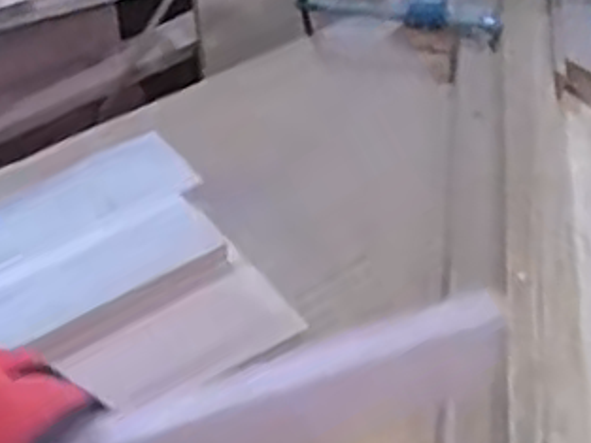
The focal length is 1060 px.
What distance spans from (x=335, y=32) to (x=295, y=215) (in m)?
0.211

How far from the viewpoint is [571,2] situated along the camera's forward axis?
896mm

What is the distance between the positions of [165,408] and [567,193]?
43.2 centimetres

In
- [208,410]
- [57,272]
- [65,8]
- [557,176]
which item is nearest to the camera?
[208,410]

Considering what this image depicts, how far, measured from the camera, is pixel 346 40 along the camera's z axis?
92.0 centimetres

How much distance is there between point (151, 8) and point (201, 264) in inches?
28.03

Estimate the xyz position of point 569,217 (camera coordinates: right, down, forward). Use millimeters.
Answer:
(187, -2, 743)

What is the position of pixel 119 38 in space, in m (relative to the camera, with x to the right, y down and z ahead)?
(-0.210, -0.219, 1.271)

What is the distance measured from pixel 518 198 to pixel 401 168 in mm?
106

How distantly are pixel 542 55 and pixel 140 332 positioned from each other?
43.0cm

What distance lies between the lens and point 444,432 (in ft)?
1.985

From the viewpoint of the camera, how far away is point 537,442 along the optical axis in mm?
584

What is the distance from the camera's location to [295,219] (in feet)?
2.586

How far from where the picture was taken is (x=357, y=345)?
429mm

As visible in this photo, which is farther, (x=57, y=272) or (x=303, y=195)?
(x=303, y=195)

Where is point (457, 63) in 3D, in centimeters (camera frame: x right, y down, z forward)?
(13.2, -12.9, 89.1)

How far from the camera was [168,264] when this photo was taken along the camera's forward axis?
61.2 centimetres

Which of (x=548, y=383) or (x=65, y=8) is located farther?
(x=65, y=8)

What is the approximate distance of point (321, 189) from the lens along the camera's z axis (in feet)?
2.639

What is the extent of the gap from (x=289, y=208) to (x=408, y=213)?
0.090 m

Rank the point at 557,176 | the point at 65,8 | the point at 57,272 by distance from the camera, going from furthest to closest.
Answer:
1. the point at 65,8
2. the point at 557,176
3. the point at 57,272

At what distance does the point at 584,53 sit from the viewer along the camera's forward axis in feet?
2.848
